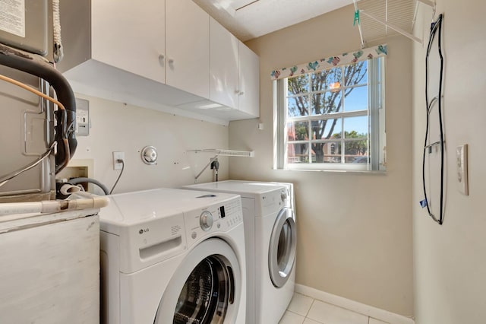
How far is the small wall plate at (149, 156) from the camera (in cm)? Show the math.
Edge pixels: (149, 145), (149, 165)
Real size ≈ 14.8 cm
Size in the image = 165 - 145 = 20 px
Focal length ≈ 220 px
Distance from the camera = focal length · real size / size in the image = 220 · 14.8 / 20 = 162.8 cm
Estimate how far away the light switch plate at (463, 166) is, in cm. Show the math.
Edge pixels: (461, 144), (462, 194)
Real size ≈ 13.8 cm
Size in the image = √((462 - 461)² + (194 - 144)²) = 50 px
Distance from the camera = focal length · real size / size in the image = 220 · 13.8 / 50 = 60.7 cm
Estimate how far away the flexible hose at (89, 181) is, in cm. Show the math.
Edge pixels: (68, 180), (110, 193)
Real size ≈ 25.2 cm
Size in the image = √((110 - 68)² + (193 - 180)²) = 44 px
Distance from the camera = focal length · real size / size in the image = 220 · 25.2 / 44 = 126.0 cm
